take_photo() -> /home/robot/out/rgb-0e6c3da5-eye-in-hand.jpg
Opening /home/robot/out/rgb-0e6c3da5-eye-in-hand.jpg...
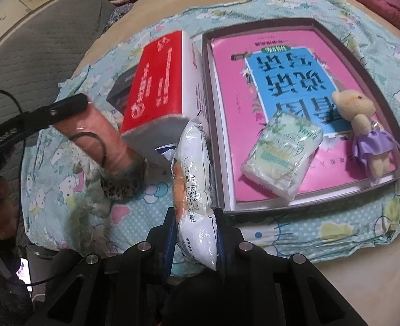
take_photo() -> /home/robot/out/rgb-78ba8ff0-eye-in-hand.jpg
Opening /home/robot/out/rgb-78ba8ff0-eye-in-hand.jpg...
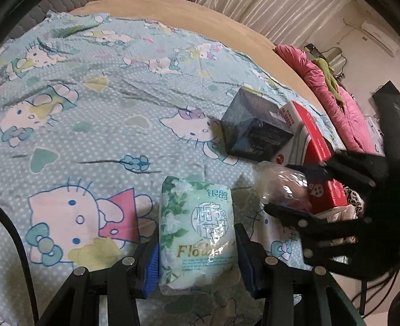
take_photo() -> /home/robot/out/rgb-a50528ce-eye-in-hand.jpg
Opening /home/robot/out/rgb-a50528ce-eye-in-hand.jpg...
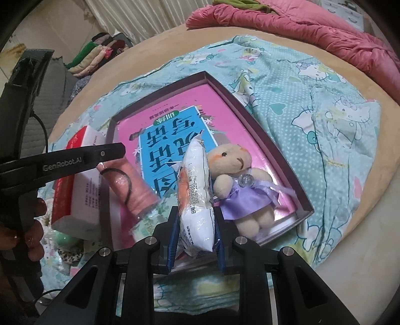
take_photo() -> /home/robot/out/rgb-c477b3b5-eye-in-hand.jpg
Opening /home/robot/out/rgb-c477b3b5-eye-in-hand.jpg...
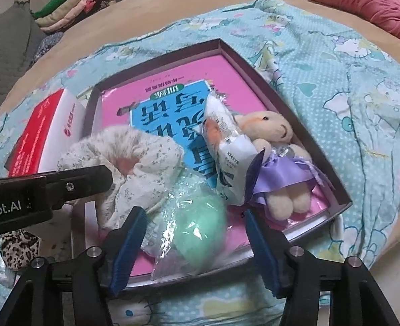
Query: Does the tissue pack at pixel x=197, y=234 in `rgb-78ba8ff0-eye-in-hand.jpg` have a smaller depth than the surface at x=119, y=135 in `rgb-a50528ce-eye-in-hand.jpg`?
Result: Yes
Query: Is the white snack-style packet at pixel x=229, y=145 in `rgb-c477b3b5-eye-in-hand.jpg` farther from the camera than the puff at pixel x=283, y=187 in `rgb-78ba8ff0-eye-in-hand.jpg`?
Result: No
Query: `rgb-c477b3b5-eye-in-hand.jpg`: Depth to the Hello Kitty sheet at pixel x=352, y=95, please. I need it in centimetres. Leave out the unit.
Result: 19.8
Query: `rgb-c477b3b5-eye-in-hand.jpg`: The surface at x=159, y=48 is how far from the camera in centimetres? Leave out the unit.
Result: 39.3
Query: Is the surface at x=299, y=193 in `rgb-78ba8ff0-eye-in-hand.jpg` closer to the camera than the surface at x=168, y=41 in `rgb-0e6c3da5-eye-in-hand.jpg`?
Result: Yes
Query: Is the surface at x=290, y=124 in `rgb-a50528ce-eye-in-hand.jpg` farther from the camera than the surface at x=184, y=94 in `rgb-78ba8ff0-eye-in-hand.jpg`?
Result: No
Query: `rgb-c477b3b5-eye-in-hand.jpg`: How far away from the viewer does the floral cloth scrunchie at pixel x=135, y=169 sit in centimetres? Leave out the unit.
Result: 15.7
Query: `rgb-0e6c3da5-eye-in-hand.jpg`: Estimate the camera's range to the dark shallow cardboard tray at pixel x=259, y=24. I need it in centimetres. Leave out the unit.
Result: 23.0
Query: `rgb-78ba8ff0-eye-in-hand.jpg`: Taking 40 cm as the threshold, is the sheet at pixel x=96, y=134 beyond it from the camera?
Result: No
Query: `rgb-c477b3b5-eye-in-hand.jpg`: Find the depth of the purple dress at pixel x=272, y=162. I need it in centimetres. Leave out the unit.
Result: 14.6
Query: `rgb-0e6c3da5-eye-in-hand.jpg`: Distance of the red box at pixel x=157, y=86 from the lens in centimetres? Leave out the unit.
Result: 15.6
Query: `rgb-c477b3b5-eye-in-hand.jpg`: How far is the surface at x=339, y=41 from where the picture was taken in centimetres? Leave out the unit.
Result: 26.3
